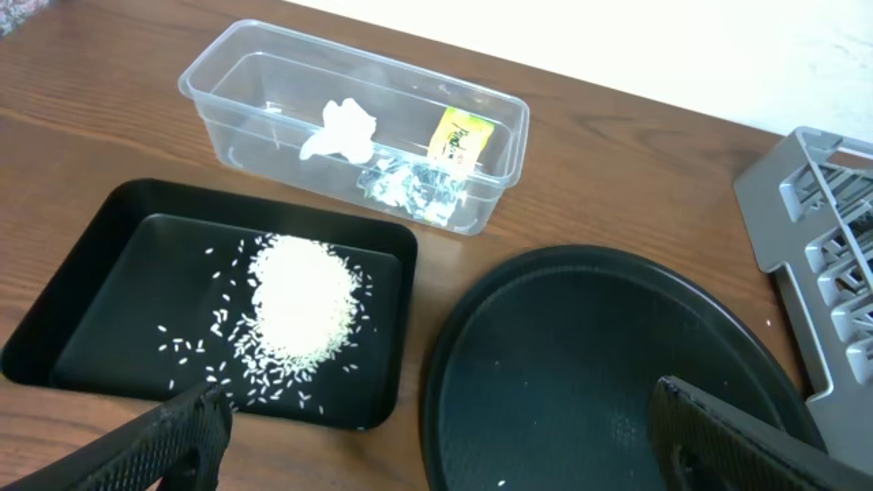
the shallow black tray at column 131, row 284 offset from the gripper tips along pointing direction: 10 in
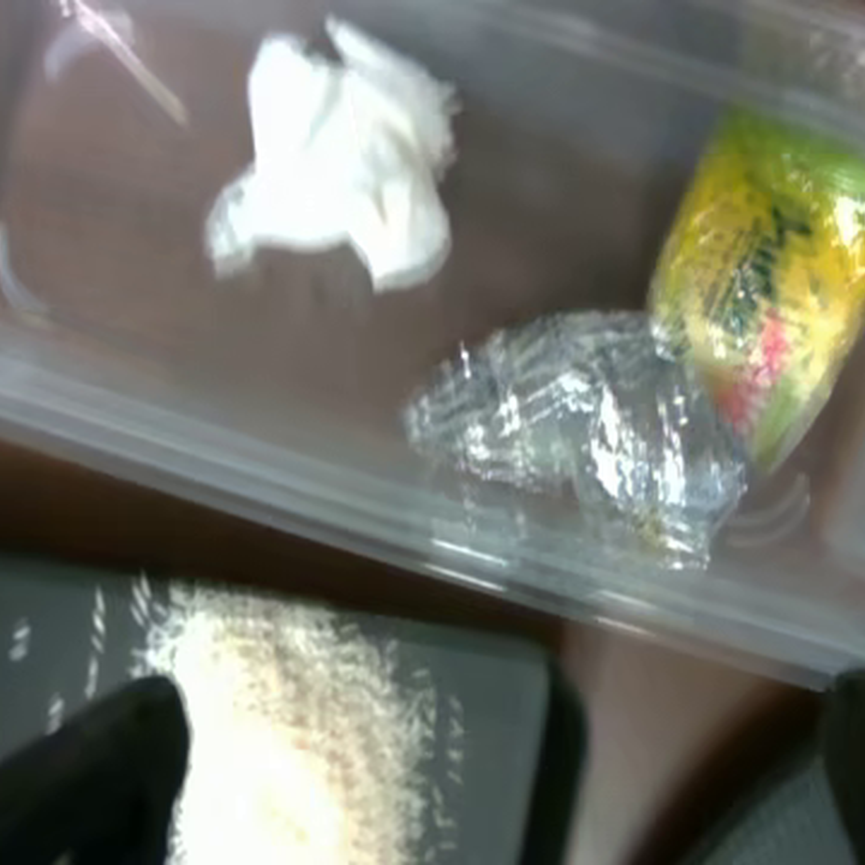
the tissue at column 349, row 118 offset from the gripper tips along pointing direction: 6 in
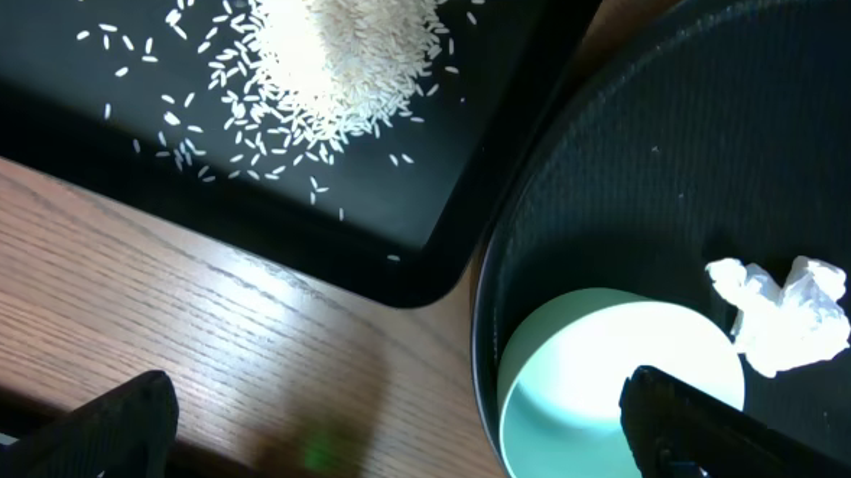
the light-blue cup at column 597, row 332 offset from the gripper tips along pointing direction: 5 in
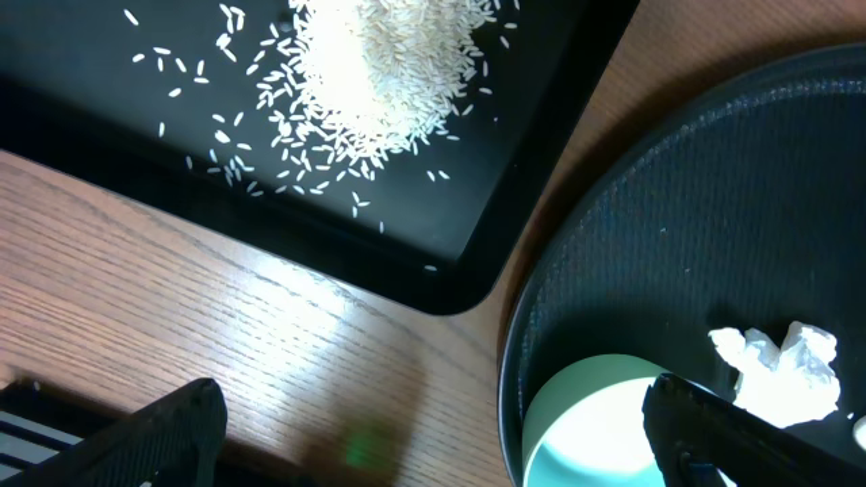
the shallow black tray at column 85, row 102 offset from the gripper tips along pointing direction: 6 in
